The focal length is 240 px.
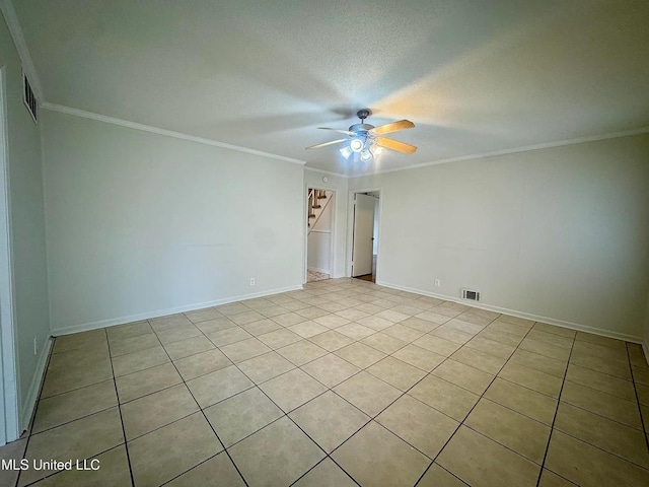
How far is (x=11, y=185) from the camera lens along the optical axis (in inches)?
58.7

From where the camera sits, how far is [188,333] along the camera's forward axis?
2.81 meters

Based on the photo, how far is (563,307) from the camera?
3.21 m

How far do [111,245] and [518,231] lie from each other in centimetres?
539

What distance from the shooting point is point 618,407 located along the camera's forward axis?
5.83 feet

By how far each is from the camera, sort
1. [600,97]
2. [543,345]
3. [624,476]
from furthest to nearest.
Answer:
[543,345]
[600,97]
[624,476]

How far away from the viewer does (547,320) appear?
131 inches

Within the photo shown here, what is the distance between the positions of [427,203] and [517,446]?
3689 mm

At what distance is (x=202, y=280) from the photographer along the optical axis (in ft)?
11.8

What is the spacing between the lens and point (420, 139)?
10.7 ft

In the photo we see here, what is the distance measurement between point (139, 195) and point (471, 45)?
3.64 metres

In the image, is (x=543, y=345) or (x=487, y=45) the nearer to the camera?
(x=487, y=45)

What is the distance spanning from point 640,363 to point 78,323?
587 centimetres

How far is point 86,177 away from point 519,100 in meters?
4.50

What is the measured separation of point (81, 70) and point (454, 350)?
4203 millimetres

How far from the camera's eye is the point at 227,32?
1.53m

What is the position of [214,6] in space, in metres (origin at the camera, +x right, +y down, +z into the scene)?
(-0.61, -1.31, 1.35)

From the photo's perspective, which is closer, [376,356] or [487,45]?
[487,45]

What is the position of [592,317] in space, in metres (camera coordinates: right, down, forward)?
(3.35, 0.92, 3.03)

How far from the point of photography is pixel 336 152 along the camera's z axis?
12.9 ft

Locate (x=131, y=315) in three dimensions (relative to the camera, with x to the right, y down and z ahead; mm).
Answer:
(-2420, 896, 3045)

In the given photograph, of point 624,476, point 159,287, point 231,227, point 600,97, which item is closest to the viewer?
point 624,476
